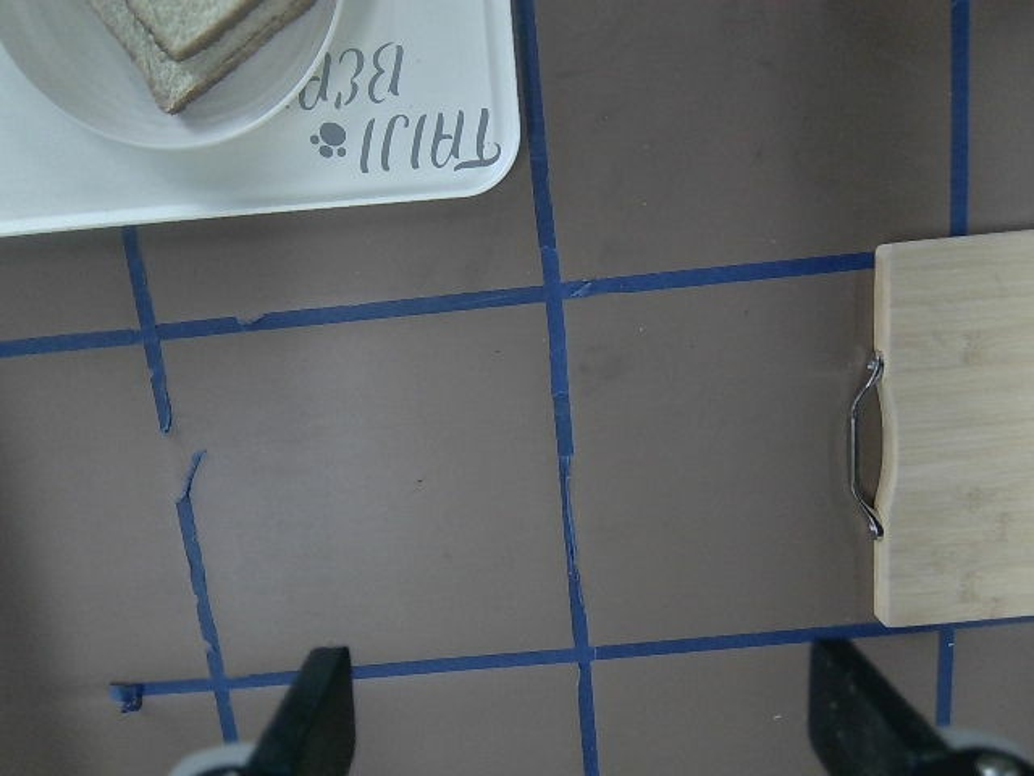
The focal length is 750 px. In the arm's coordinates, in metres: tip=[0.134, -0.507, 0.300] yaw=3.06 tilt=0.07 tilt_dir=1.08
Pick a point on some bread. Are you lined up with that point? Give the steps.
Bread: pixel (173, 81)
Going straight down, the gripper lands at: (554, 407)
Offset right in the image: about -0.202 m
Offset up in the image: about 0.186 m
Image right, in the arm's axes = (cos(yaw), sin(yaw)) = (cos(3.06), sin(3.06)) = (-0.997, 0.082)
Image up, in the arm's axes = (-sin(yaw), cos(yaw)) = (-0.082, -0.997)
Move = offset right * image right + offset up * image up = -0.202 * (-0.997, 0.082) + 0.186 * (-0.082, -0.997) = (0.186, -0.202) m
Target = tip + move = (0.134, -0.507) + (0.186, -0.202) = (0.320, -0.709) m
Distance to move = sqrt(0.186^2 + (-0.202)^2) = 0.275 m
Lined up (within 0.02 m)? 0.275 >= 0.02, so no
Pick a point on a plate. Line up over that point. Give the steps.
Plate: pixel (58, 44)
Going straight down, the gripper lands at: (554, 407)
Offset right in the image: about -0.274 m
Offset up in the image: about 0.213 m
Image right, in the arm's axes = (cos(yaw), sin(yaw)) = (cos(3.06), sin(3.06)) = (-0.997, 0.082)
Image up, in the arm's axes = (-sin(yaw), cos(yaw)) = (-0.082, -0.997)
Move = offset right * image right + offset up * image up = -0.274 * (-0.997, 0.082) + 0.213 * (-0.082, -0.997) = (0.256, -0.235) m
Target = tip + move = (0.134, -0.507) + (0.256, -0.235) = (0.390, -0.742) m
Distance to move = sqrt(0.256^2 + (-0.235)^2) = 0.348 m
Lined up already (within 0.02 m)? 0.348 >= 0.02, so no
